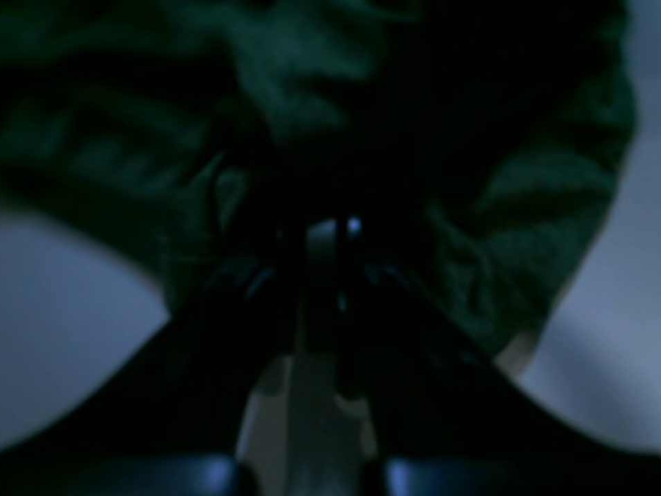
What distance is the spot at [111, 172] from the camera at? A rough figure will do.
Approx. 5 inches
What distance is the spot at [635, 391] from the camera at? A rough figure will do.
Approx. 4 inches
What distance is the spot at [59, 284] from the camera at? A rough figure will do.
Approx. 5 inches
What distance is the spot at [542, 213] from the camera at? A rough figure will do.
Approx. 4 inches
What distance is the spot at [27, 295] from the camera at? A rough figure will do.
Approx. 5 inches
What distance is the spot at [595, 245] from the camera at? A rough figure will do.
Approx. 4 inches
